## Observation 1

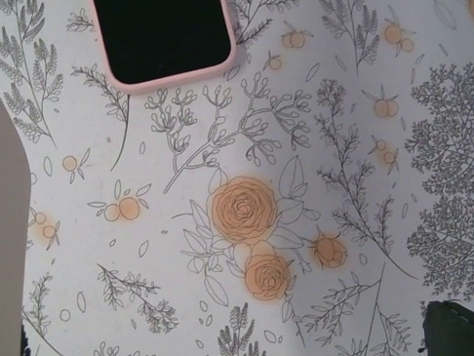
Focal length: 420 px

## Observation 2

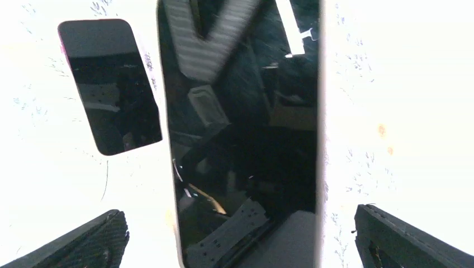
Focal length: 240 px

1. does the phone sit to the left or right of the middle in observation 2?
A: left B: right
A
